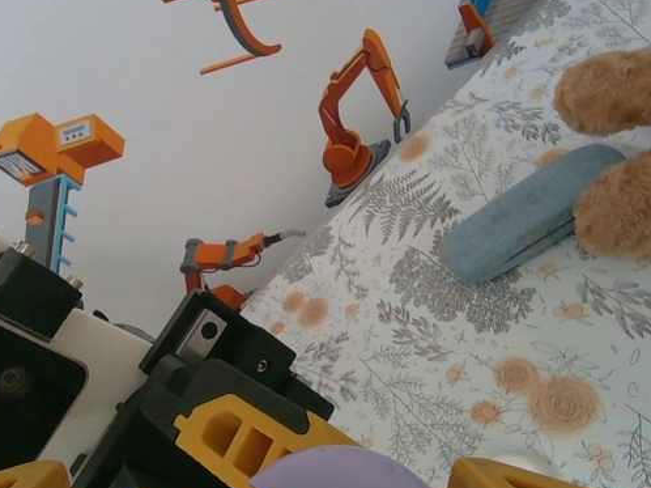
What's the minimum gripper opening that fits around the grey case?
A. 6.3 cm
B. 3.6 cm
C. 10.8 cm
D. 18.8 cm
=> A
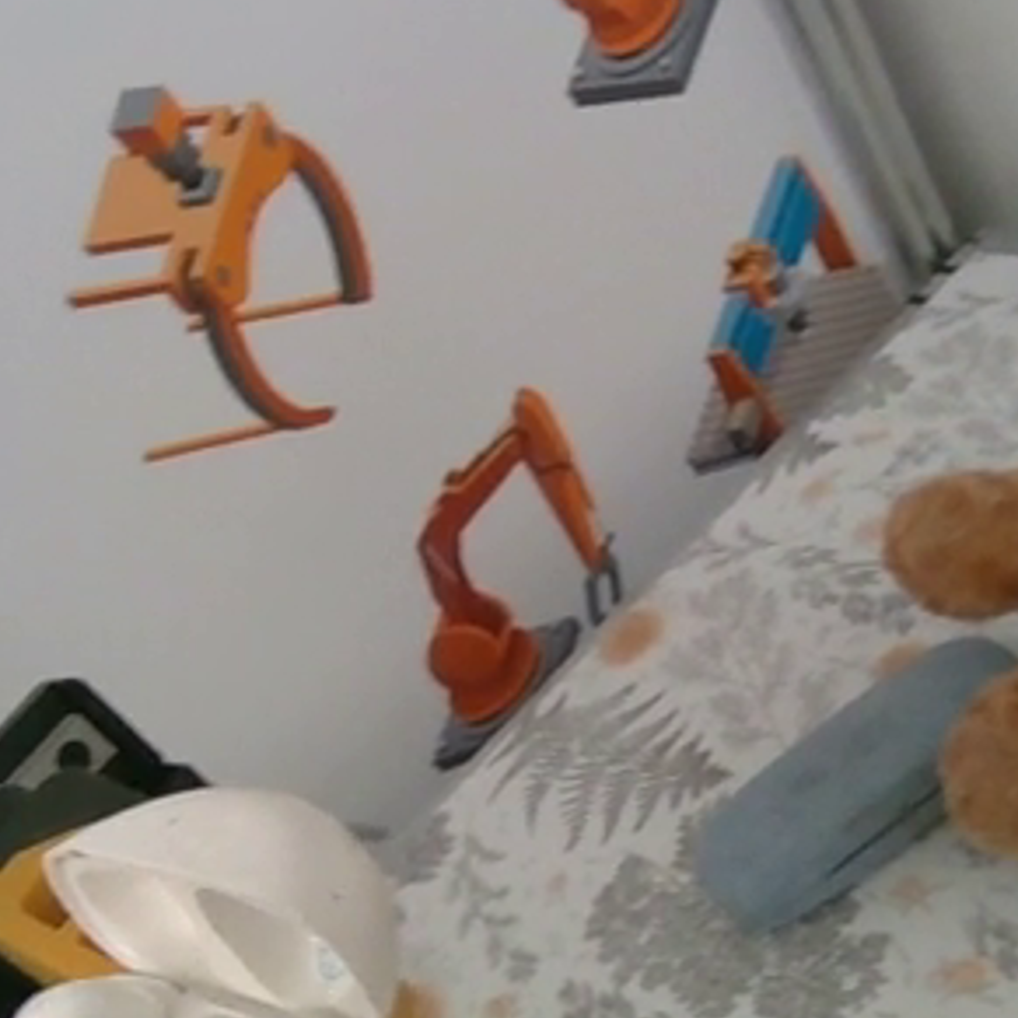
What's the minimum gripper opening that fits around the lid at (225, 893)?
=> 2.0 cm
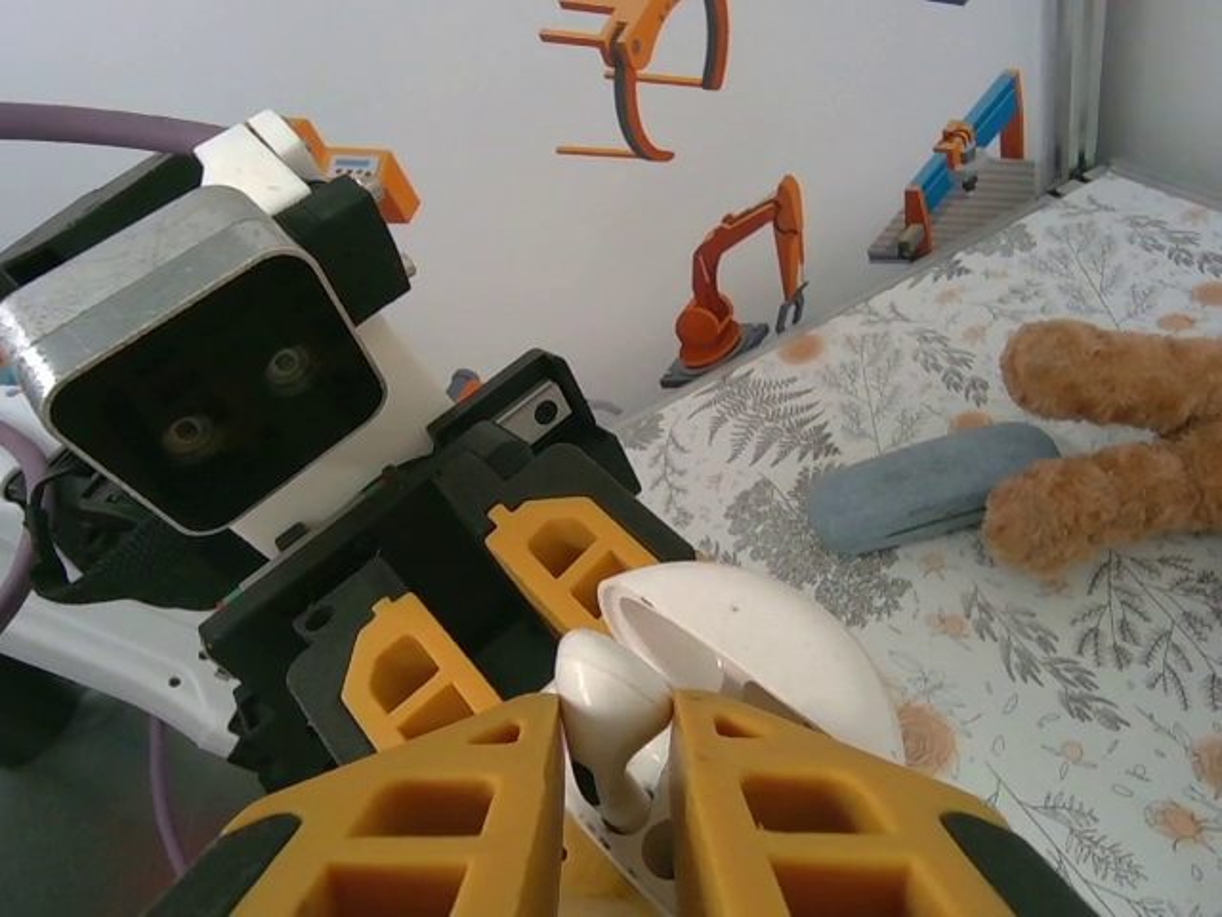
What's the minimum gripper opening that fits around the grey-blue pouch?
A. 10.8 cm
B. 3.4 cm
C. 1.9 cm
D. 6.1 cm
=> D
